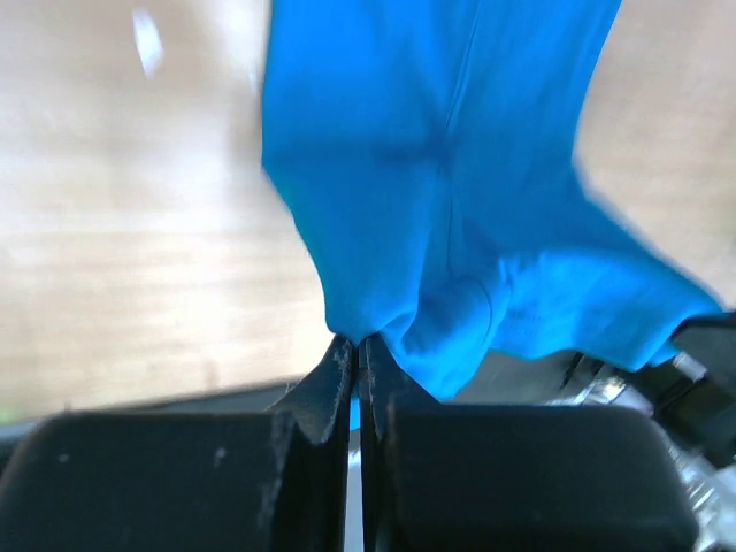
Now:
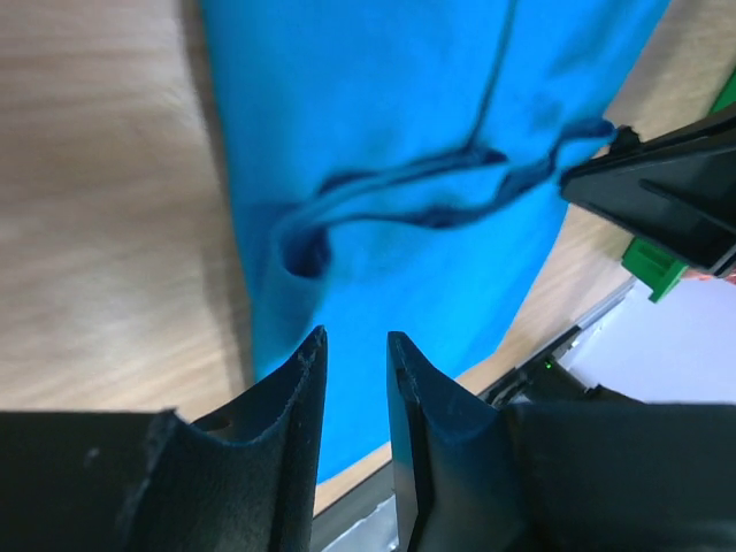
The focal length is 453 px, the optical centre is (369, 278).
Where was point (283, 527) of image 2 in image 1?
on the gripper
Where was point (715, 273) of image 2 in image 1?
out of view
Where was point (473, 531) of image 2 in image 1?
on the gripper
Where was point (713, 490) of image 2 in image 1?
on the gripper
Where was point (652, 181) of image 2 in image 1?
out of view
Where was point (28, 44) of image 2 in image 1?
out of view
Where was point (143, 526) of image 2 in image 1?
on the gripper
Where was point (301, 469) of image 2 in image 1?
on the gripper
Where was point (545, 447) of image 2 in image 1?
on the gripper
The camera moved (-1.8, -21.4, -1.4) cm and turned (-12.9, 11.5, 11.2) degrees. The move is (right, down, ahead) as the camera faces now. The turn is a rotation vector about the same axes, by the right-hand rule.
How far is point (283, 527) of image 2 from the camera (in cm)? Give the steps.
Match in image 1: it moves with the camera, so can't triangulate
Estimated depth ≈ 6.9 cm
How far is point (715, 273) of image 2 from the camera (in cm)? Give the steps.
Match in image 1: out of view, so can't triangulate
Estimated depth ≈ 21.4 cm
